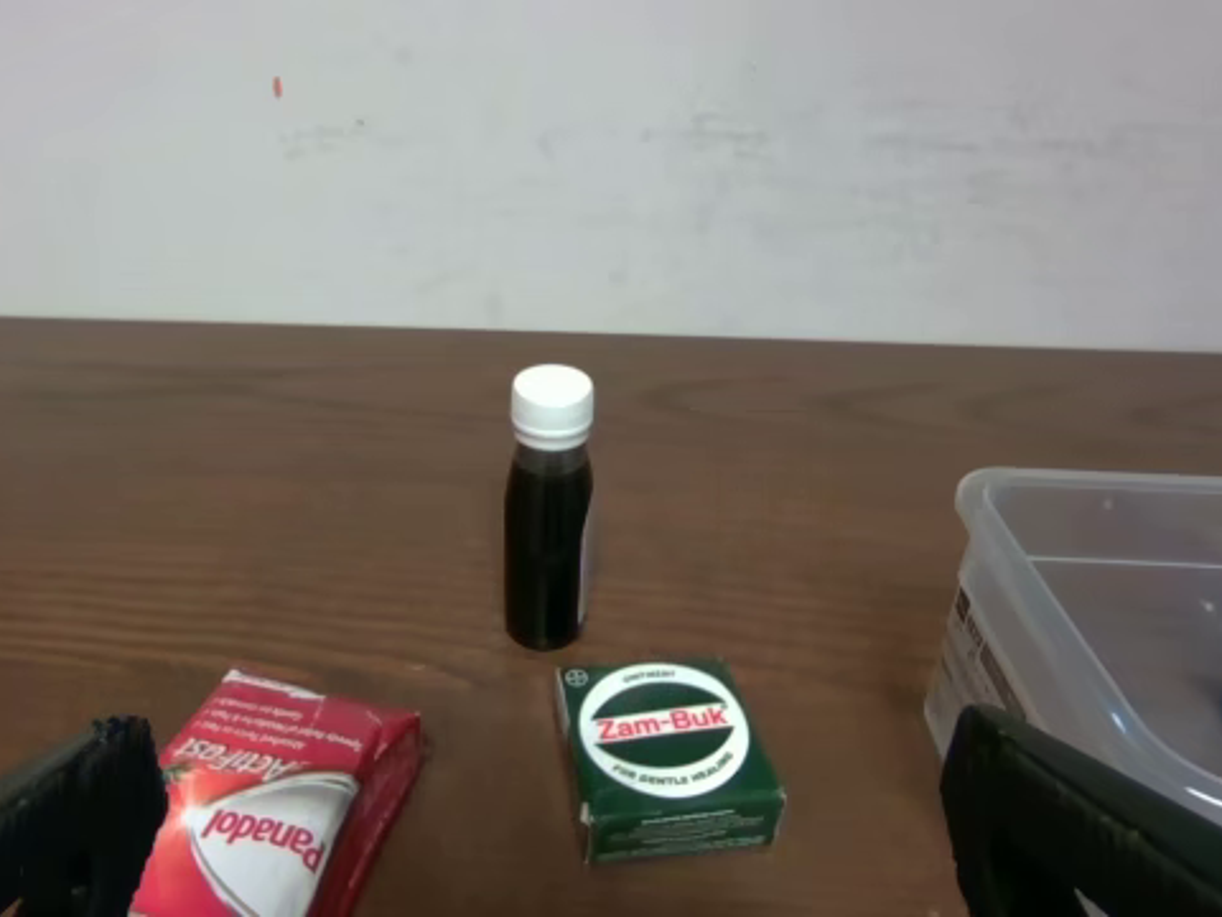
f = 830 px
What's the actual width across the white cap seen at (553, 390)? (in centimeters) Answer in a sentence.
Measured across, the white cap seen at (553, 390) comes to 2.8 cm.
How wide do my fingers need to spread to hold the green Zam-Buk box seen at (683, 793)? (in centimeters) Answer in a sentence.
The estimated width of the green Zam-Buk box seen at (683, 793) is 6.1 cm.
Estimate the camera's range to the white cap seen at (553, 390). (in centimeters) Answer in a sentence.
Relative to the camera, the white cap seen at (553, 390) sits at a depth of 29.1 cm.
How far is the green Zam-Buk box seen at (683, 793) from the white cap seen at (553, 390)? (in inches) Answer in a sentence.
The Euclidean distance from the green Zam-Buk box seen at (683, 793) to the white cap seen at (553, 390) measures 5.5 in.
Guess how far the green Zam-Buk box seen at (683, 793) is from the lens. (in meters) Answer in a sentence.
The green Zam-Buk box seen at (683, 793) lies at roughly 0.257 m from the camera.
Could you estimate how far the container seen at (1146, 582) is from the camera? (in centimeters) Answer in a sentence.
The range from the camera to the container seen at (1146, 582) is 28.4 cm.
